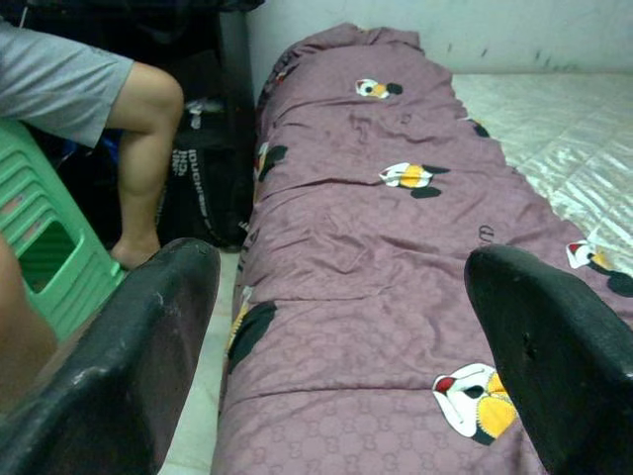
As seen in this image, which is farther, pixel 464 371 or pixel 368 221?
pixel 368 221

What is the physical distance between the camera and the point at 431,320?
47.9 centimetres

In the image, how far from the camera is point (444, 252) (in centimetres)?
57.5

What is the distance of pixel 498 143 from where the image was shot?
86.0cm

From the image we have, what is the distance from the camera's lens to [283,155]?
853 mm

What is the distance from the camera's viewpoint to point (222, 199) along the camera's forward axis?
116.3 cm

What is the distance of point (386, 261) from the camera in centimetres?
57.3

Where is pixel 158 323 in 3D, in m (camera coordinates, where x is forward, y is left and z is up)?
(0.064, 0.026, -0.014)

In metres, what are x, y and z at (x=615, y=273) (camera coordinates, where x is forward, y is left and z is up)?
(0.542, -0.400, -0.048)

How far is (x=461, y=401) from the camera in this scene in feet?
1.29

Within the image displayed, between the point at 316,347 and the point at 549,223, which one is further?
the point at 549,223

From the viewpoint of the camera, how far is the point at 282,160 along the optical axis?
83.5 cm

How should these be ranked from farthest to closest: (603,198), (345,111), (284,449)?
(345,111)
(603,198)
(284,449)

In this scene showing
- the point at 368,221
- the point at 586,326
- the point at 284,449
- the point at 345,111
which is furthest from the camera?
the point at 345,111

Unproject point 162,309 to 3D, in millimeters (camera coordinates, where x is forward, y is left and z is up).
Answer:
(66, 26, -12)

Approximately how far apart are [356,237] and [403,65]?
2.644 ft

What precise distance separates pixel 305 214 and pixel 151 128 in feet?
1.45

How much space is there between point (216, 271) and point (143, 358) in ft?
0.14

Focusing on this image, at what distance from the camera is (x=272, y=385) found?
0.42 m

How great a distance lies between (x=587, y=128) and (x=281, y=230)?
86.0cm

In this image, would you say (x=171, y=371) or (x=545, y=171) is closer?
(x=171, y=371)

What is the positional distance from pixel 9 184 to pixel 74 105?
18.2 centimetres

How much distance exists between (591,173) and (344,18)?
890 mm
